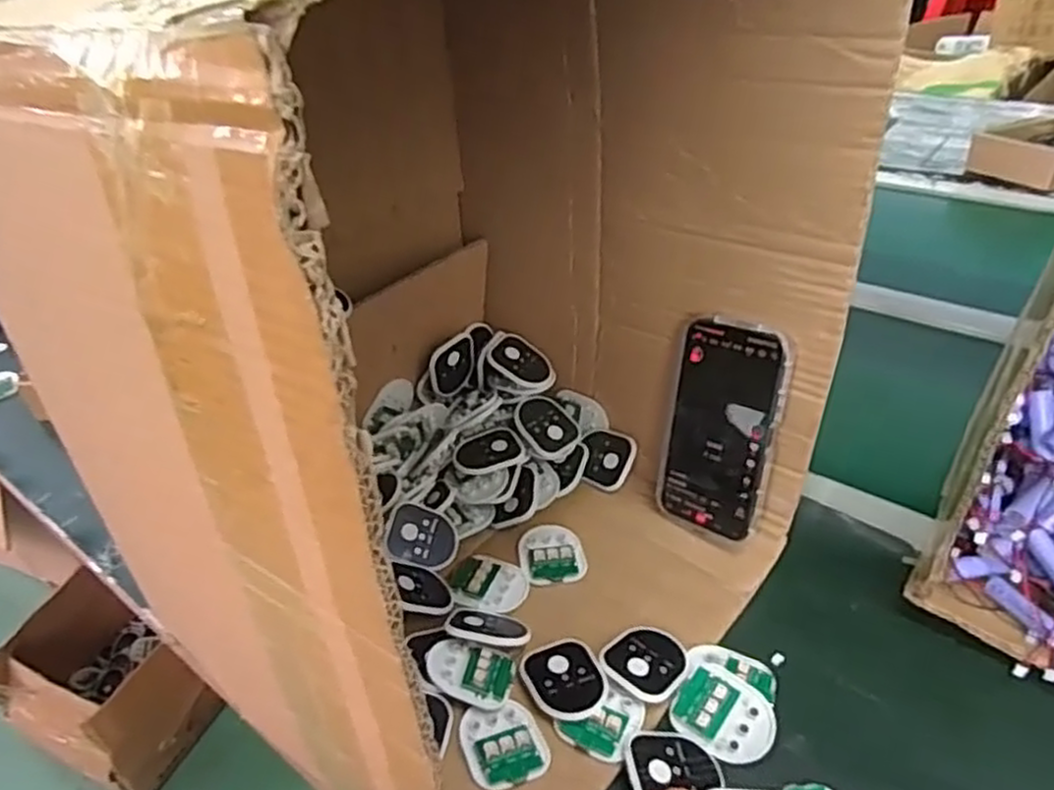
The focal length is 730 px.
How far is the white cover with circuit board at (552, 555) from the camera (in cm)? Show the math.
Endpoints: (518, 555), (585, 555)
True size: about 5.3 cm
Size in pixels = 585 - 518 = 67 px
Depth = focal length * true size / size in pixels = 730 * 5.3 / 67 = 57.7 cm
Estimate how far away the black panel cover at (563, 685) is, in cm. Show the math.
Endpoints: (544, 647), (584, 717)
True size: about 5.4 cm
Size in pixels = sqrt((584 - 544)^2 + (717 - 647)^2) = 81 px
Depth = focal length * true size / size in pixels = 730 * 5.4 / 81 = 48.7 cm
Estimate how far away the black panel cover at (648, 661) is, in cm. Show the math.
Endpoints: (611, 641), (677, 686)
True size: about 5.4 cm
Size in pixels = sqrt((677 - 611)^2 + (686 - 641)^2) = 80 px
Depth = focal length * true size / size in pixels = 730 * 5.4 / 80 = 49.3 cm
